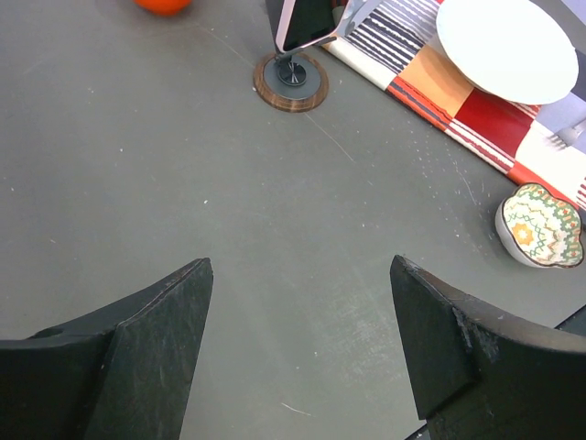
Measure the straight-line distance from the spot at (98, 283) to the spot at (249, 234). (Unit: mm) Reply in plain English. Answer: It's about 146 mm.
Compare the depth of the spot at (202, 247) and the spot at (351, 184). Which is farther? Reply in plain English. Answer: The spot at (351, 184) is further away.
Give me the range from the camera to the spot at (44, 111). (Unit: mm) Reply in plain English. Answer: It's roughly 377 mm from the lens.
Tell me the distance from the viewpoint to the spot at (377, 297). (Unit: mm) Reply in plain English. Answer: Estimated at 362 mm.
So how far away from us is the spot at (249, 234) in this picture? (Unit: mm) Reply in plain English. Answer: 365 mm from the camera.
